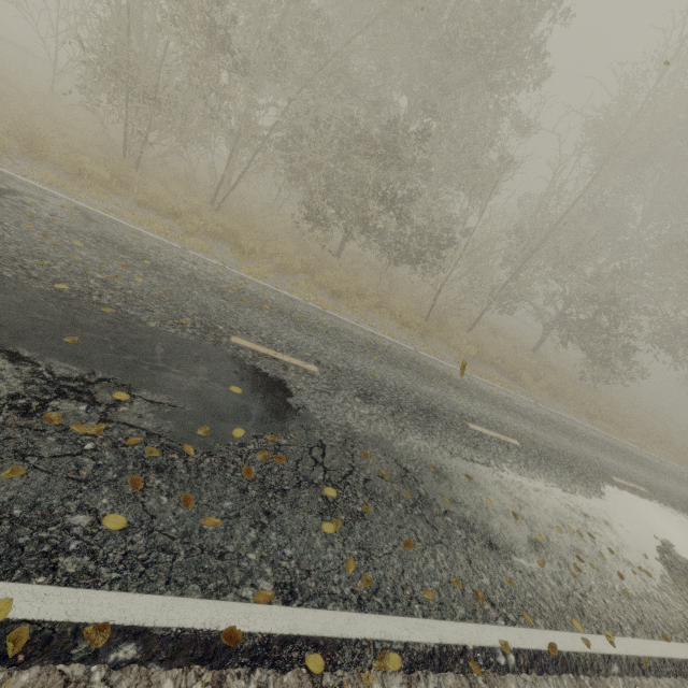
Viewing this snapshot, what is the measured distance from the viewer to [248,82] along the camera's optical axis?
10.8 meters

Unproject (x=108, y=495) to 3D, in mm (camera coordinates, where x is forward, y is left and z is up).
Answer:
(2629, 1803, -1154)

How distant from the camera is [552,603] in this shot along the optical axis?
404cm

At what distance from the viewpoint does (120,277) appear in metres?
5.21

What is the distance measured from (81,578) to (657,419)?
33487 millimetres

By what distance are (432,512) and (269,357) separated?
317 cm

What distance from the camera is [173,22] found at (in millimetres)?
10227

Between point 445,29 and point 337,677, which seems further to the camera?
point 445,29

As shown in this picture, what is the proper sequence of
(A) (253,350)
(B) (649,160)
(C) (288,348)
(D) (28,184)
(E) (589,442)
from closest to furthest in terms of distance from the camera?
1. (A) (253,350)
2. (C) (288,348)
3. (D) (28,184)
4. (E) (589,442)
5. (B) (649,160)

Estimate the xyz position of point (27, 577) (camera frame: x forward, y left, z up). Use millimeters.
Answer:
(2057, 1893, -1398)

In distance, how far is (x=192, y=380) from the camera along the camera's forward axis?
4105mm

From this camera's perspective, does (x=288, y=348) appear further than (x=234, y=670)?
Yes

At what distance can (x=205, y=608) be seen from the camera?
237 centimetres

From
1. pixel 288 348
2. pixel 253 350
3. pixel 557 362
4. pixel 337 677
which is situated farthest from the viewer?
pixel 557 362

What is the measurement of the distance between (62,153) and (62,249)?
728 cm

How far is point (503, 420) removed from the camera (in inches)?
332

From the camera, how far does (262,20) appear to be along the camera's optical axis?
11320mm

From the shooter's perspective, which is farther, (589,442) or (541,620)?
(589,442)

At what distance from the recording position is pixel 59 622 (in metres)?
1.98

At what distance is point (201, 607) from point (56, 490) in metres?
1.34

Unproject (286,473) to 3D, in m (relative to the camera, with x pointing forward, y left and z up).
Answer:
(3.65, 0.61, -1.37)

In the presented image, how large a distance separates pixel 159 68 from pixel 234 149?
9.99 feet

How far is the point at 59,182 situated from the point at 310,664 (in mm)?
10294
